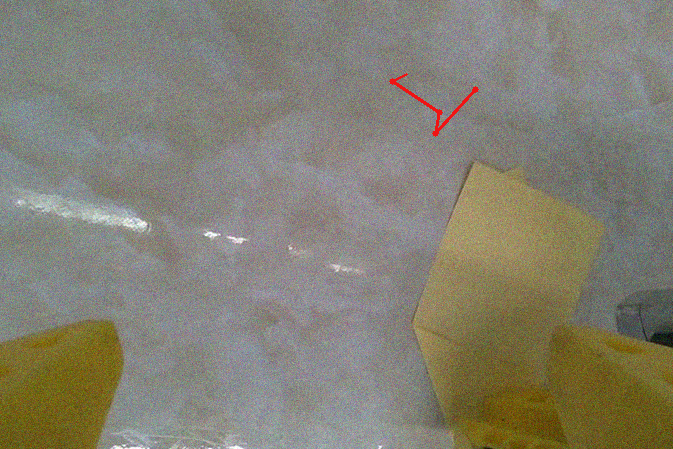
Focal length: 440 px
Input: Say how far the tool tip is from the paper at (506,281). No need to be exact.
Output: About 19 cm
